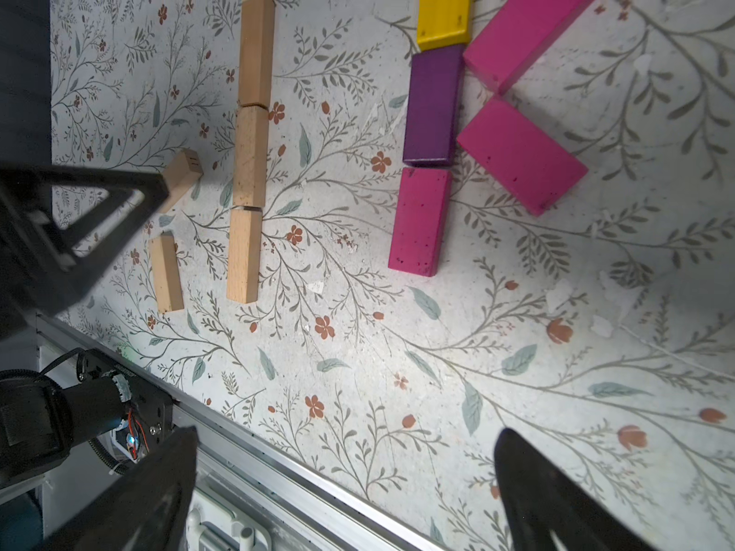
### If a reach ended at the angled tan block at [243, 255] instead of the purple block at [436, 65], which way must the arm go to fix it, left or right? Format: JSON
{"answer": "right"}

### Could the gripper sweep through the whole right half of the photo and hit the angled tan block at [243, 255]? Format: JSON
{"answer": "no"}

### If a photographer sorted just the yellow block at [436, 24] and the angled tan block at [243, 255] into near and far layers, would the yellow block at [436, 24] go in the background or the foreground? Format: JSON
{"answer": "the foreground"}

### If rows were numbered upward starting from the bottom edge, which of the magenta block at [424, 192] or the purple block at [436, 65] would be in a lower-numbered row? Format: JSON
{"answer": "the magenta block"}

